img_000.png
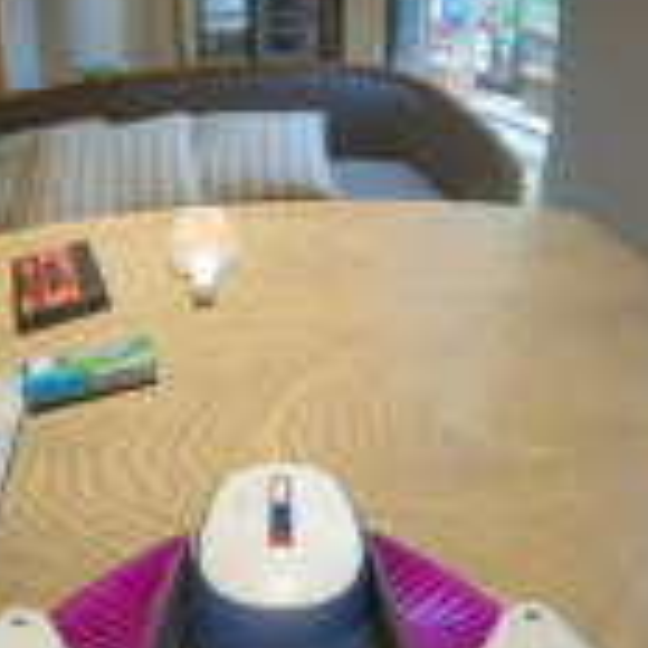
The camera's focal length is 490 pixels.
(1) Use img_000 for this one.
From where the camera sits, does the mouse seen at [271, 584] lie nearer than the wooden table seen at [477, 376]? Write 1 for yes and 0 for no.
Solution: 1
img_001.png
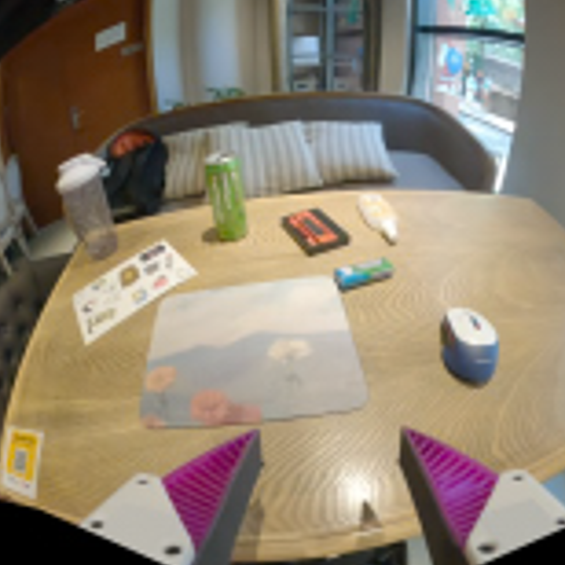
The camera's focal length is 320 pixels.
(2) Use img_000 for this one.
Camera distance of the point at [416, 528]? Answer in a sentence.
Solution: The point at [416, 528] has a depth from the camera of 21.0 cm.
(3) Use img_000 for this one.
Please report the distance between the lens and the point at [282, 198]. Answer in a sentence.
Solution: The range from the camera to the point at [282, 198] is 108.6 cm.
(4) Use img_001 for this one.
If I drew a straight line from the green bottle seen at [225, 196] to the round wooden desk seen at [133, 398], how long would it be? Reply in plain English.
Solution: Straight-line distance, the green bottle seen at [225, 196] to the round wooden desk seen at [133, 398]: 33.8 cm.
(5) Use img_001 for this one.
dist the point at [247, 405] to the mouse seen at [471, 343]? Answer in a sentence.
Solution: Going straight from the point at [247, 405] to the mouse seen at [471, 343] covers 25.7 cm.
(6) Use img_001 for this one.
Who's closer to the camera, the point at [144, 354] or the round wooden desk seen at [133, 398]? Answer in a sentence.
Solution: Between the round wooden desk seen at [133, 398] and the point at [144, 354], the nearer to the camera turns out to be the round wooden desk seen at [133, 398].
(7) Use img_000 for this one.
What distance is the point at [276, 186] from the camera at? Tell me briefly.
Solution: The depth of the point at [276, 186] is 108.2 cm.
